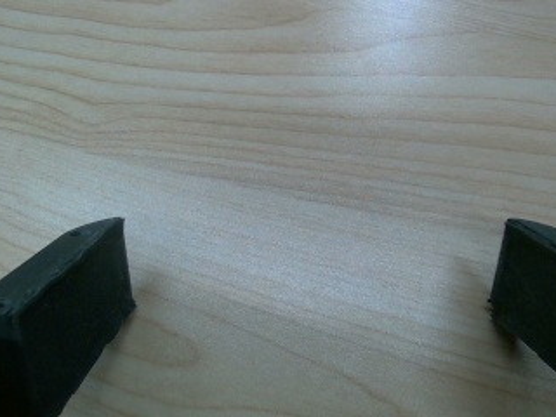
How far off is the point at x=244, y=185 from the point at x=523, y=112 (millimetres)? 95 mm
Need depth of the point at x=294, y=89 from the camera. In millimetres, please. 128 mm
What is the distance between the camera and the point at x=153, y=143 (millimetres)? 118 mm
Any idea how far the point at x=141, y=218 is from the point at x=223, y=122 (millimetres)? 40 mm
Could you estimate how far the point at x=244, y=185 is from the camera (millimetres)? 111 mm
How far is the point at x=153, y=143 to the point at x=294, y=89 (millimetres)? 50 mm
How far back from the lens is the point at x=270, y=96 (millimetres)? 126 mm
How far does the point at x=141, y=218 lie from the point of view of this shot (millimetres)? 107 mm
